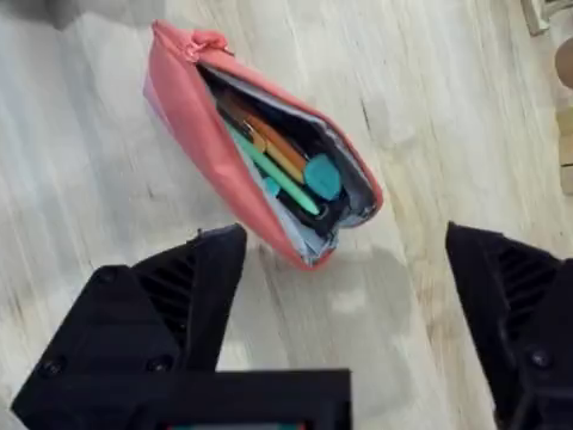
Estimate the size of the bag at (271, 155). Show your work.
Physical size ≈ 20.7 cm
Endpoints: (154, 38), (343, 227)
Apparent size = sqrt((343 - 154)^2 + (227 - 38)^2) = 267 px
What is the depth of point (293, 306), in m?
0.410
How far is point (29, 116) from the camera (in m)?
0.367
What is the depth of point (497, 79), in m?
0.459
